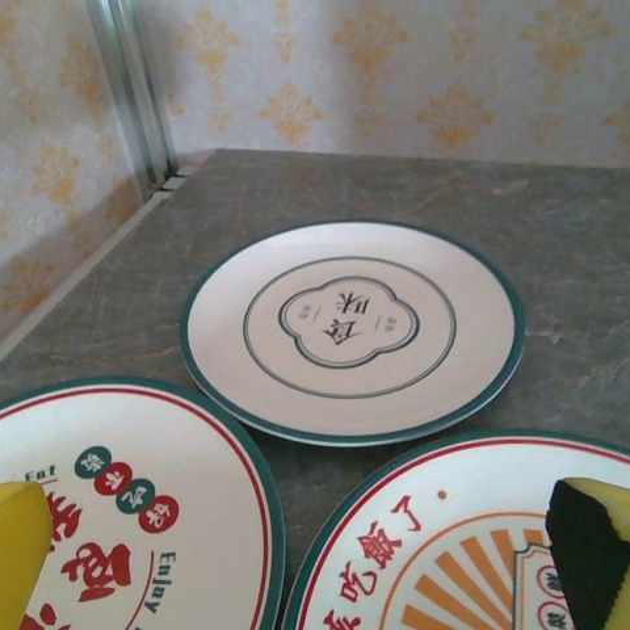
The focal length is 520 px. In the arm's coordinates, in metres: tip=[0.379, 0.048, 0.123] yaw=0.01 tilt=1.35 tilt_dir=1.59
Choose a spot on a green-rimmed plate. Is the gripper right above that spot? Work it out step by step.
Green-rimmed plate: at (345, 334)
Where the gripper would land: below the picture
Error right in the picture ≈ 0.024 m
Error up in the picture ≈ 0.164 m
Picture right, in the arm's axes = (cos(yaw), sin(yaw)) = (cos(0.01), sin(0.01)) = (1.000, 0.010)
Picture up, in the arm's axes = (-sin(yaw), cos(yaw)) = (-0.010, 1.000)
Move = error right × picture right + error up × picture up = 0.024 × (1.000, 0.010) + 0.164 × (-0.010, 1.000) = (0.022, 0.164) m
New position = tip + move = (0.379, 0.048) + (0.022, 0.164) = (0.401, 0.212) m
Distance to move = √(0.022² + 0.164²) = 0.165 m
Lined up (within 0.02 m)? 0.165 ≥ 0.02, so no
